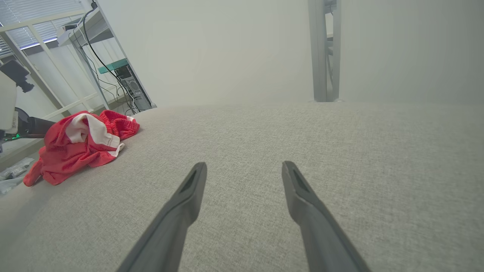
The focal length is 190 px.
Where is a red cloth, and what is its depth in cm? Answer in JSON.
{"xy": [83, 138], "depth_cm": 28.9}
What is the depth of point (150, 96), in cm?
100.4
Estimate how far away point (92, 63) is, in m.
1.25
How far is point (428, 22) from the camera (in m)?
0.35
